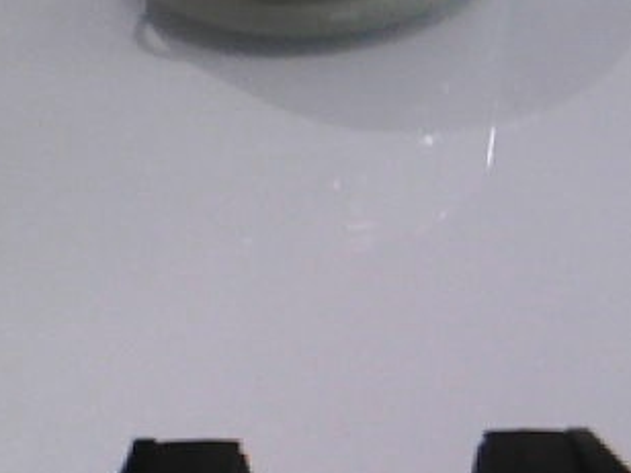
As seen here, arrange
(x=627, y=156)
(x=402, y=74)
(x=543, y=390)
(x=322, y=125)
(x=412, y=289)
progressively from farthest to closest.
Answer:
(x=402, y=74) > (x=322, y=125) > (x=627, y=156) > (x=412, y=289) > (x=543, y=390)

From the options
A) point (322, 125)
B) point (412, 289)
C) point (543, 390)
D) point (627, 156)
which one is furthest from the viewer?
point (322, 125)

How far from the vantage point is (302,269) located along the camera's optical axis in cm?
43.9

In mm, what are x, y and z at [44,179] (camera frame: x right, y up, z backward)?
(-136, 29, -513)

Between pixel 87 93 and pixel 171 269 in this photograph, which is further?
pixel 87 93

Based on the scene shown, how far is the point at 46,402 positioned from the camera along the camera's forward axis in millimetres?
396

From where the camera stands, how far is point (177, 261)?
452 mm

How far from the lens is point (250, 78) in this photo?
57.4 cm

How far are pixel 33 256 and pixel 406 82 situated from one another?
0.733 ft

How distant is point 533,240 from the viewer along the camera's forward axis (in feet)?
1.466

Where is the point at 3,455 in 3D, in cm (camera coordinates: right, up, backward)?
(-11.5, -8.1, -37.9)

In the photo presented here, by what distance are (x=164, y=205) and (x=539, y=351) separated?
19.4 centimetres

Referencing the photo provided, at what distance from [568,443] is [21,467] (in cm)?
30.3

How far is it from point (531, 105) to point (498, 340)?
181mm

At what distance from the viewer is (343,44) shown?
1.963 ft

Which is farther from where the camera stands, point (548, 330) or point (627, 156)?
point (627, 156)

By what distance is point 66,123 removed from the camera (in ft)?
1.812

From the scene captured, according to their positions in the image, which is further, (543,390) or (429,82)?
(429,82)

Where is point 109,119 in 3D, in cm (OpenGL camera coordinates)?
(-11.1, 6.3, -55.1)

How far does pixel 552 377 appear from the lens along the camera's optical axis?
384 millimetres

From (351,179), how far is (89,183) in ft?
0.430

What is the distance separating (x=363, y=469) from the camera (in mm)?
357

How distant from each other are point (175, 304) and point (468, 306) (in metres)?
0.124
